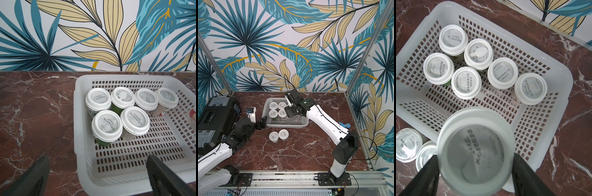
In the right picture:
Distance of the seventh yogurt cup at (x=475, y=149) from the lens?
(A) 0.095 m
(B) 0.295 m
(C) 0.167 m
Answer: (A)
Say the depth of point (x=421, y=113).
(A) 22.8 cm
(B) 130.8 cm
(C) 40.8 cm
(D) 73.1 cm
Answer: (A)
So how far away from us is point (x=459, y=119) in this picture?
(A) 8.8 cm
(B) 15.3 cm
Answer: (A)
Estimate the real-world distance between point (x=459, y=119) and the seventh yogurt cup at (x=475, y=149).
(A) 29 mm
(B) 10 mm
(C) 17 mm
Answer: (A)
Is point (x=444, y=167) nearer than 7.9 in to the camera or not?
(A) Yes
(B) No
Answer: (A)
